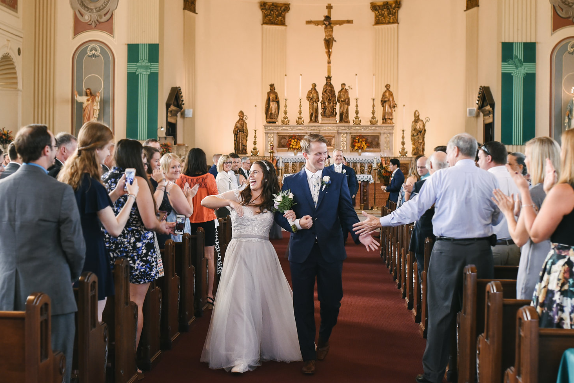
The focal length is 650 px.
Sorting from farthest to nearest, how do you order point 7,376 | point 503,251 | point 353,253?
point 353,253
point 503,251
point 7,376

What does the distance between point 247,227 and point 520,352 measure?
2567 mm

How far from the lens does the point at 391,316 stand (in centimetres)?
725

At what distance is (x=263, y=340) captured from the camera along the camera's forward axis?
543 centimetres

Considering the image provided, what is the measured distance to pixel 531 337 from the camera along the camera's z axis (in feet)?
10.0

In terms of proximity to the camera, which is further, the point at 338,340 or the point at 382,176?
the point at 382,176

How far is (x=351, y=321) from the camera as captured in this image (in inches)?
274

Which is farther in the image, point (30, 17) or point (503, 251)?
point (30, 17)

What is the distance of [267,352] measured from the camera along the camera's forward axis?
17.9 ft

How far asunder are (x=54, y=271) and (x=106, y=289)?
2.51ft

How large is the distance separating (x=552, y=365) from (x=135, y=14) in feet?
47.2

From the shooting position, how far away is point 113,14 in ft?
51.7

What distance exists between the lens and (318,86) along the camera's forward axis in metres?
20.7

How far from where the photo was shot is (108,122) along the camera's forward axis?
16.0 meters

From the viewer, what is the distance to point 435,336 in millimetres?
4784

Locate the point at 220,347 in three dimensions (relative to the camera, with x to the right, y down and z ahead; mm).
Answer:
(-533, 1240, 5205)

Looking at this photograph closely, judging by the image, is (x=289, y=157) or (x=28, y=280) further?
(x=289, y=157)

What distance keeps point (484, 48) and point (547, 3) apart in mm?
2001

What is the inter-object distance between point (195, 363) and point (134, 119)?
11.3 metres

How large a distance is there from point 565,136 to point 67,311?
2.79m

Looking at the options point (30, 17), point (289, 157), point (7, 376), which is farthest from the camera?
point (289, 157)

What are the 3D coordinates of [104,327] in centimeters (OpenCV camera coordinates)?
(-116, 87, 413)

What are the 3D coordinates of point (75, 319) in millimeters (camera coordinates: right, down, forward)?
(-1291, 780, 3951)
